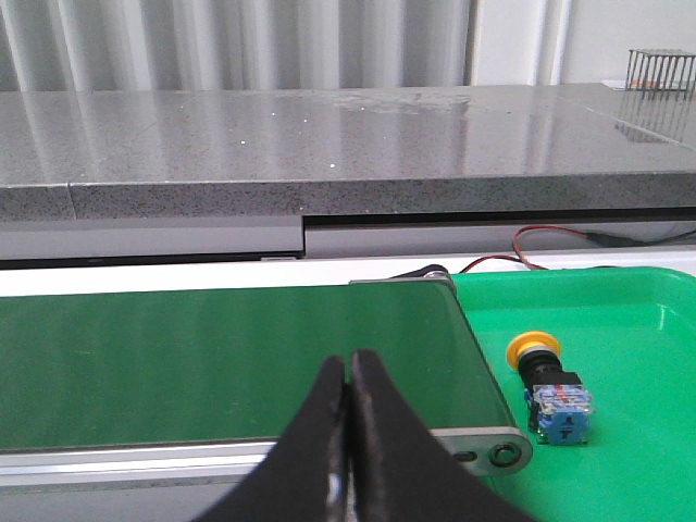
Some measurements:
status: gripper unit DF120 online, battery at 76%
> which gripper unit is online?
DF120
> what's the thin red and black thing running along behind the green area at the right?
a cable or wire
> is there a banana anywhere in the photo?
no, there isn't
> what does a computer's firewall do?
it filters network traffic to block connections that aren't allowed.
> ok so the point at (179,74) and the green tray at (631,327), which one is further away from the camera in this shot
the point at (179,74)
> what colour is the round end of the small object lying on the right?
it's a yellow-orange colour.
